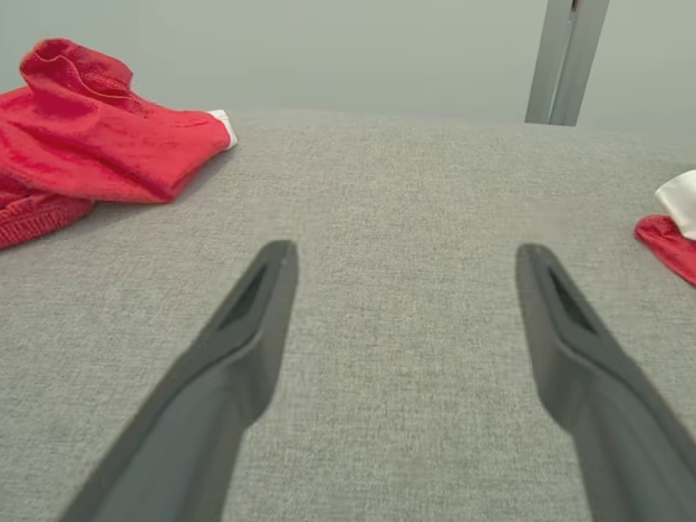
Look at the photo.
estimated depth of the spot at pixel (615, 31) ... 0.67 m
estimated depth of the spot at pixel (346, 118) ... 0.46 m
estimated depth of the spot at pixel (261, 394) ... 0.09 m
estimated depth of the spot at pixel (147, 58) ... 0.77 m
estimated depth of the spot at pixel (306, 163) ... 0.38 m
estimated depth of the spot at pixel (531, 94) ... 0.73 m
